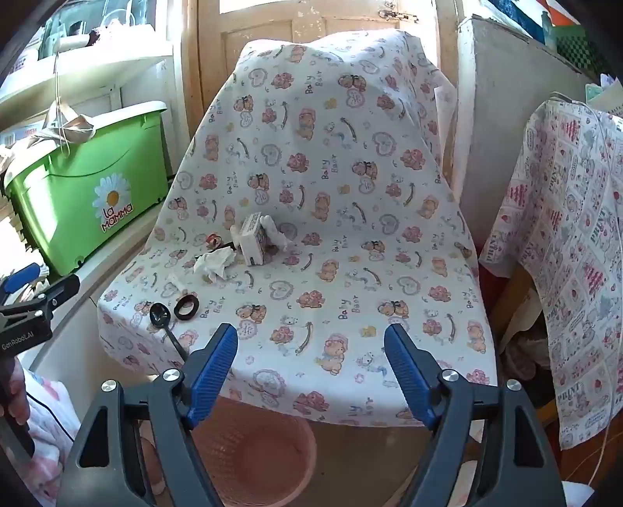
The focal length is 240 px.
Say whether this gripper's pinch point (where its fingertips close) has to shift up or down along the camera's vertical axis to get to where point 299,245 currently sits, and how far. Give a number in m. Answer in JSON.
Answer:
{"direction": "up", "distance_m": 0.063}

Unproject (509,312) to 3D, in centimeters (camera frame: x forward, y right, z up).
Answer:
(45.4, 51.7, -13.0)

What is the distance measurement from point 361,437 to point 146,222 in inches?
28.66

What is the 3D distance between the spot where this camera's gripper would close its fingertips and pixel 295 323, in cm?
13.2

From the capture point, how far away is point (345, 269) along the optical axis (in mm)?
327

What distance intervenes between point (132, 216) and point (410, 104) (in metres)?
0.619

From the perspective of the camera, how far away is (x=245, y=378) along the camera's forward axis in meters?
0.207

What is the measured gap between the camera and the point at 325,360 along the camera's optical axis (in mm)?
217

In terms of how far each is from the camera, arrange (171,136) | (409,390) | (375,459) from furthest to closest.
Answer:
1. (171,136)
2. (375,459)
3. (409,390)

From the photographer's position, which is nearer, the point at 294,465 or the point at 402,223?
the point at 402,223

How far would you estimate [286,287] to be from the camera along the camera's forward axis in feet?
0.998

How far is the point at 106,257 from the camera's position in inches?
13.86

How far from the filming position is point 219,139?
33.5 centimetres

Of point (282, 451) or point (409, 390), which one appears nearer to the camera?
point (409, 390)

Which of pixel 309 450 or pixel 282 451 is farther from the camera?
pixel 282 451

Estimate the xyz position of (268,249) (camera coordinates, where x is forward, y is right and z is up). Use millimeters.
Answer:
(374, -68, 21)

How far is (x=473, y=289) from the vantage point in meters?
0.277

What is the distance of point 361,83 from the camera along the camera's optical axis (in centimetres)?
24.6

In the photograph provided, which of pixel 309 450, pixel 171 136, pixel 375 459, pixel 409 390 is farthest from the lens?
pixel 171 136

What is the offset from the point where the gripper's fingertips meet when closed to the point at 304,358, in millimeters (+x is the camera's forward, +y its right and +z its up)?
(91, -8, -57)

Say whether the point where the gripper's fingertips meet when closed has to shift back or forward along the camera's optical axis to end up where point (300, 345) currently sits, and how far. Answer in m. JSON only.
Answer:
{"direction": "forward", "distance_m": 0.103}

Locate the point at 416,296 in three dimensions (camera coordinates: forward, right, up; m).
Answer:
(0.277, 0.131, -0.042)

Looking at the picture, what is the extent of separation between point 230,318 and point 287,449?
426 millimetres

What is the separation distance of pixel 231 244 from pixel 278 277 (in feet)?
0.383

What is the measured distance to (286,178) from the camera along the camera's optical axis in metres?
0.349

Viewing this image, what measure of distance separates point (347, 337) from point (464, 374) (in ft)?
0.434

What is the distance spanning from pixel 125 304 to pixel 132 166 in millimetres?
340
